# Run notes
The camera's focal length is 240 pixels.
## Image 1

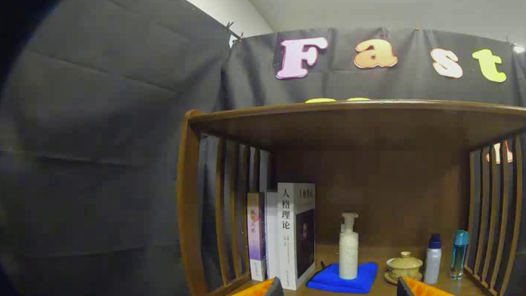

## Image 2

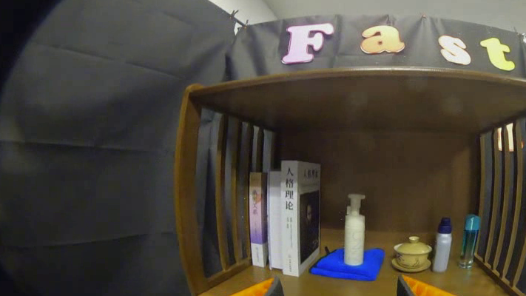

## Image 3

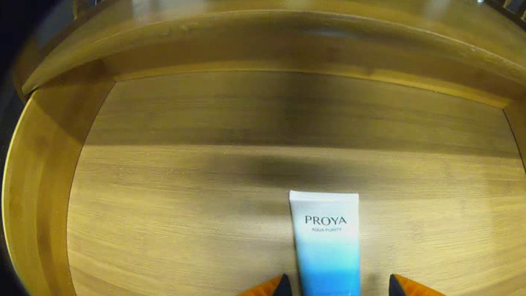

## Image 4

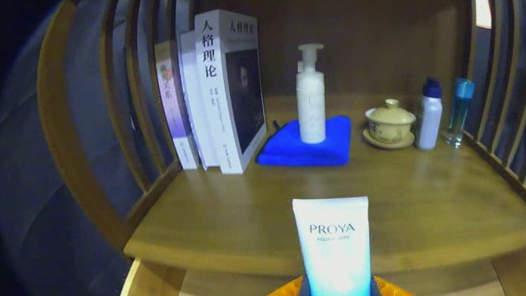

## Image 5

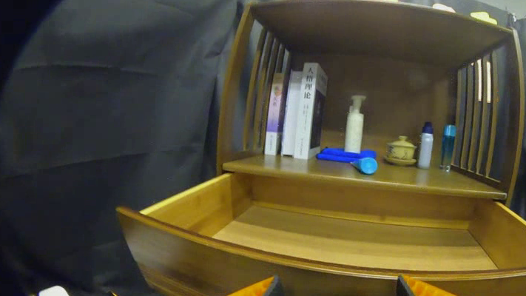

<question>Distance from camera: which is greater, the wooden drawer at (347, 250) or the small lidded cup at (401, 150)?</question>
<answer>The small lidded cup</answer>
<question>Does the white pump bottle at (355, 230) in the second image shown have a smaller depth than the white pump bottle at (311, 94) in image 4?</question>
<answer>No</answer>
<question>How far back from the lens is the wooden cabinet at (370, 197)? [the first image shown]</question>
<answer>Around 54.1 centimetres</answer>
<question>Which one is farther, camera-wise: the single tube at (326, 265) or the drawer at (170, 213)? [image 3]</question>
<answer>The drawer</answer>
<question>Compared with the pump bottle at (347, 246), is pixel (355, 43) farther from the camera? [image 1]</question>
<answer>Yes</answer>
